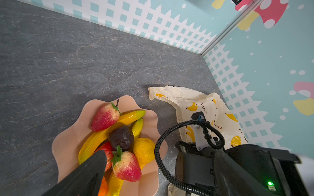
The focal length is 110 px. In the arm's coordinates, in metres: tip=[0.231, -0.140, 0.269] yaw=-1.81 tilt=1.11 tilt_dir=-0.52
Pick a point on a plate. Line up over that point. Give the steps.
Plate: pixel (68, 147)
Going straight down, the gripper lands at: (116, 165)
Error right in the image ≈ -0.097 m
Error up in the image ≈ 0.031 m
Image right, in the arm's axes = (cos(yaw), sin(yaw)) = (cos(-1.81), sin(-1.81)) = (-0.237, -0.972)
Image up, in the arm's axes = (-sin(yaw), cos(yaw)) = (0.972, -0.237)
Move = error right × image right + error up × image up = -0.097 × (-0.237, -0.972) + 0.031 × (0.972, -0.237) = (0.053, 0.087) m
New position = tip + move = (0.231, -0.140) + (0.053, 0.087) = (0.284, -0.053) m
Length of the move = √(0.053² + 0.087²) = 0.102 m
Already lined up (within 0.02 m)? 0.102 ≥ 0.02, so no
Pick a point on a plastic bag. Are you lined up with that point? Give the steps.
Plastic bag: pixel (186, 100)
Going straight down, the gripper lands at: (116, 165)
Error right in the image ≈ 0.238 m
Error up in the image ≈ 0.217 m
Image right, in the arm's axes = (cos(yaw), sin(yaw)) = (cos(-1.81), sin(-1.81)) = (-0.237, -0.972)
Image up, in the arm's axes = (-sin(yaw), cos(yaw)) = (0.972, -0.237)
Move = error right × image right + error up × image up = 0.238 × (-0.237, -0.972) + 0.217 × (0.972, -0.237) = (0.155, -0.283) m
New position = tip + move = (0.231, -0.140) + (0.155, -0.283) = (0.386, -0.423) m
Length of the move = √(0.155² + (-0.283)²) = 0.323 m
Lined up (within 0.02 m)? 0.323 ≥ 0.02, so no
